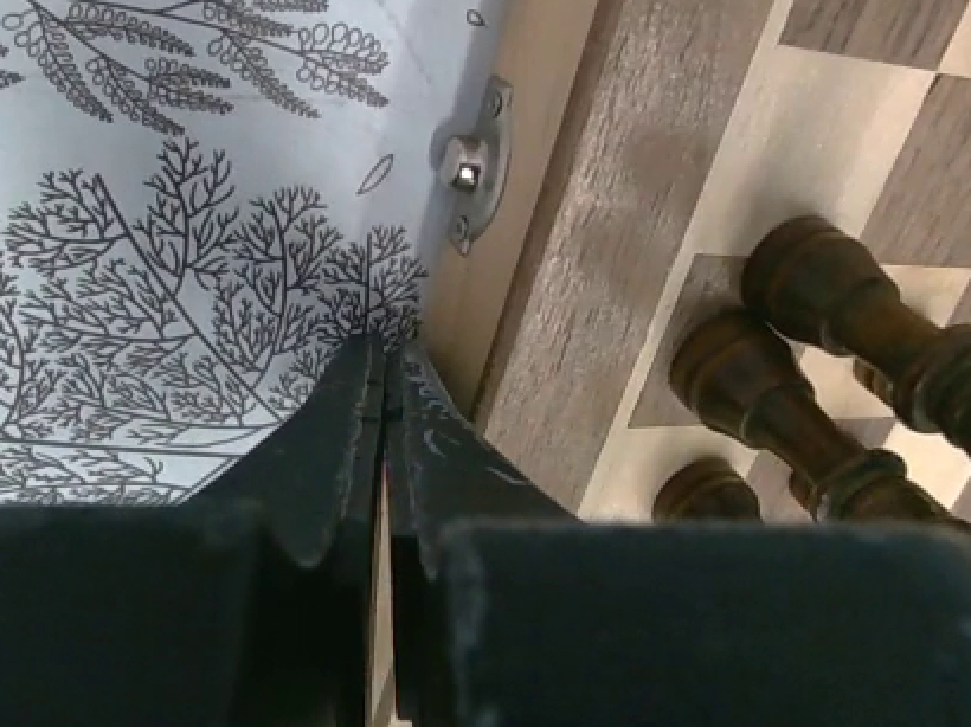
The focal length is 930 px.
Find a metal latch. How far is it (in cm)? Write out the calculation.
Pixel: (472, 169)
Edge pixels: (458, 246), (491, 79)
Span in the image = sqrt((491 - 458)^2 + (246 - 79)^2) = 170 px
Physical span: about 2.5 cm
Distance = focal length * physical span / span in the image = 930 * 2.5 / 170 = 13.7 cm
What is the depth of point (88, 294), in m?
0.130
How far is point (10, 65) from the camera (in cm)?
11.3
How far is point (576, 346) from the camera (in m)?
0.130
